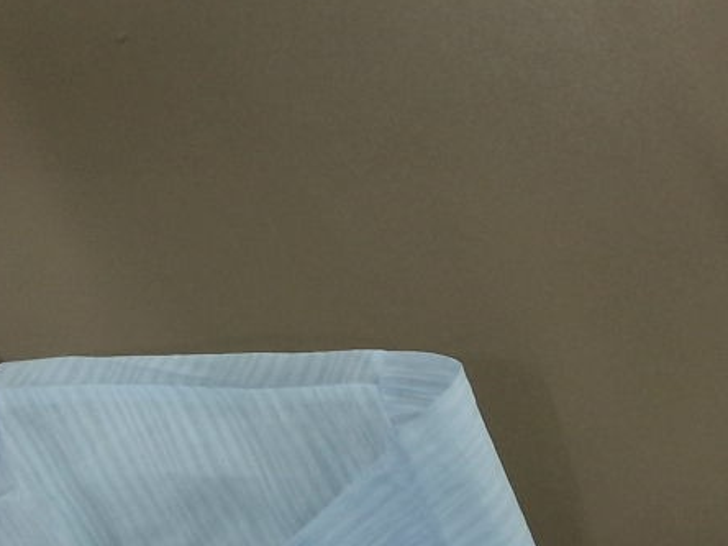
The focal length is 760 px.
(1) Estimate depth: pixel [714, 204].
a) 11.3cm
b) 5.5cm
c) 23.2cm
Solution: c
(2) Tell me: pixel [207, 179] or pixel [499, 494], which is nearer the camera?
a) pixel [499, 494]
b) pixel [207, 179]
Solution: a
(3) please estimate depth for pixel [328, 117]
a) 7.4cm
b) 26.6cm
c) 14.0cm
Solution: b
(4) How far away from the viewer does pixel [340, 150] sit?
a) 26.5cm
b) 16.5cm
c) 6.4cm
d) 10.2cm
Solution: a
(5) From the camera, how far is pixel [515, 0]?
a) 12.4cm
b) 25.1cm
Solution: b
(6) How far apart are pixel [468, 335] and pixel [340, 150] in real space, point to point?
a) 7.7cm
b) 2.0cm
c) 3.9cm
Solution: a
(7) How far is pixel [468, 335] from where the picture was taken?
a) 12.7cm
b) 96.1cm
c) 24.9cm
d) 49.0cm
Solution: c
